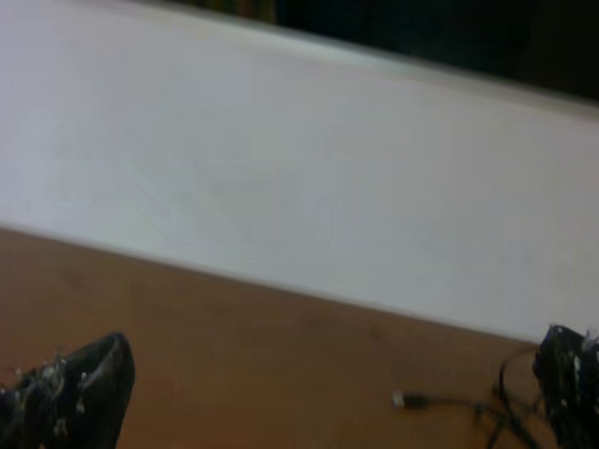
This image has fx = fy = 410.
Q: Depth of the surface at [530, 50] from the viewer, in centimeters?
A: Around 60.3 centimetres.
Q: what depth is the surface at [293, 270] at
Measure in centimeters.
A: Around 65.5 centimetres.
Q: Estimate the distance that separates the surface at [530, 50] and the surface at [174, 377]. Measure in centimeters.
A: Around 67.5 centimetres.
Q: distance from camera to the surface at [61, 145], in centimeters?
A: Around 63.7 centimetres.
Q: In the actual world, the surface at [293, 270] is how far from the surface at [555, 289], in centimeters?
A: Around 42.5 centimetres.
